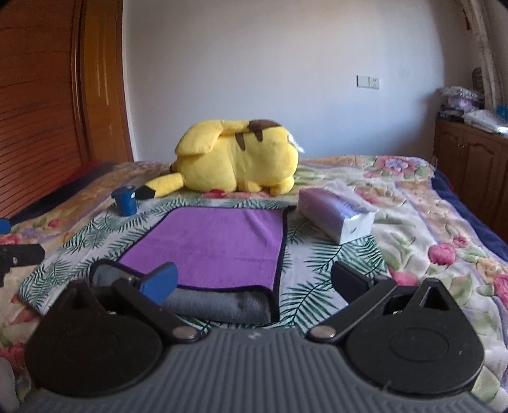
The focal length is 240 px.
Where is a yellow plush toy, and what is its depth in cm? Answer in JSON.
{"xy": [226, 155], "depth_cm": 67.1}
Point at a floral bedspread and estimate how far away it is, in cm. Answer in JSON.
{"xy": [422, 238], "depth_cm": 41.9}
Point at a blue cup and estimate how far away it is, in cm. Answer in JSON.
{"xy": [122, 195], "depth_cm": 51.6}
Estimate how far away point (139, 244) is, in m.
0.41
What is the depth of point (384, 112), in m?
1.37
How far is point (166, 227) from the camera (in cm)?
47.4
